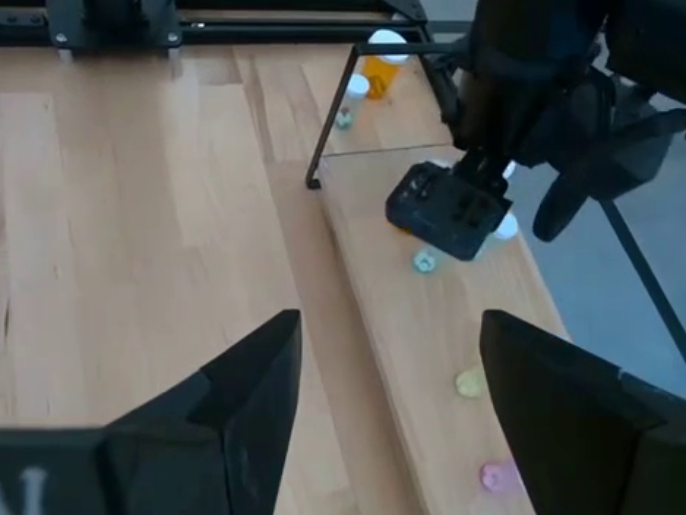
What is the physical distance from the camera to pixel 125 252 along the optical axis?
1.383 ft

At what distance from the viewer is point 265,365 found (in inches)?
3.11

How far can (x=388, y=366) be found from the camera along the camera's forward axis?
39.9 cm

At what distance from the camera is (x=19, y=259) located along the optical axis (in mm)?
395

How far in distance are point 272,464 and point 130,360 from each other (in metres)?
0.341

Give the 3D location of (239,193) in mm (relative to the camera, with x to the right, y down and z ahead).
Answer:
(-105, -64, 475)

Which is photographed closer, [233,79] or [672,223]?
[233,79]

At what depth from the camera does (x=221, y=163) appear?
0.483 meters

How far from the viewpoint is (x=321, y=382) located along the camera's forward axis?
42.4cm

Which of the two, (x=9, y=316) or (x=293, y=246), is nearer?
(x=9, y=316)

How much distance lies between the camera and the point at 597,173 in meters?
0.235

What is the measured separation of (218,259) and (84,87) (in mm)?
232

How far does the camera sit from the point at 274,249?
0.462 m

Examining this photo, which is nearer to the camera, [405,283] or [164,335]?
[164,335]

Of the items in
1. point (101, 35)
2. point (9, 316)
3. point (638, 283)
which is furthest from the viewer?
point (638, 283)

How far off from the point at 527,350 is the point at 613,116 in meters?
0.198

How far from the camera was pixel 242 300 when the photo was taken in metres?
0.433

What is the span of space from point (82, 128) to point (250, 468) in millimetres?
477

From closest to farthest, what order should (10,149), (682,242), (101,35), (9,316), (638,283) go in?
(9,316)
(10,149)
(101,35)
(638,283)
(682,242)

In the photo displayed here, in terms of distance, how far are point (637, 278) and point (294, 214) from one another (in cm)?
172.0

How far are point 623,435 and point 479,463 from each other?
36.3 centimetres

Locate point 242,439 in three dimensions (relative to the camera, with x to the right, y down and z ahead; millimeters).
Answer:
(-15, 27, 70)

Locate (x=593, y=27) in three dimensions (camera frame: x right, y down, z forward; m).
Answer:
(0.111, -0.102, 0.206)
